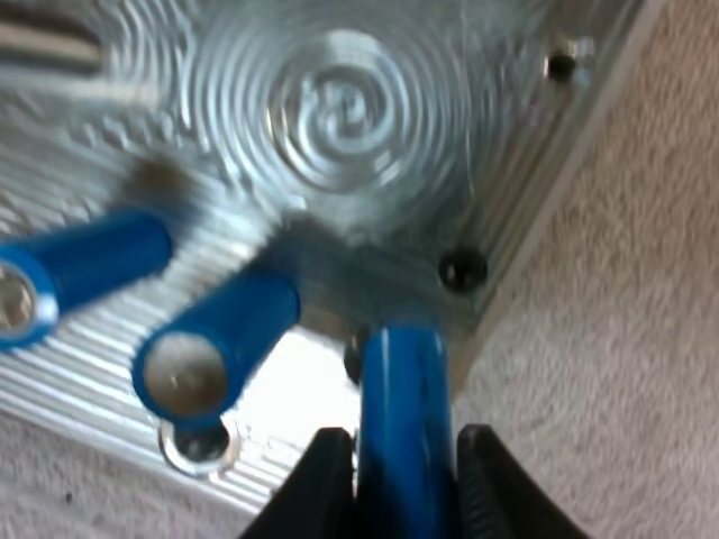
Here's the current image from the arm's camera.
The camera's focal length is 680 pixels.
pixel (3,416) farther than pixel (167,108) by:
83 millimetres
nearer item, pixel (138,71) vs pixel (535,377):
Pixel (138,71)
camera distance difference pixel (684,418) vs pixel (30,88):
65 millimetres
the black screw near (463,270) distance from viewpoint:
147 millimetres
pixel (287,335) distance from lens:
154 millimetres
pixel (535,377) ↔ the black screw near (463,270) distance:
78 millimetres
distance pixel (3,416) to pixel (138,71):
142 millimetres
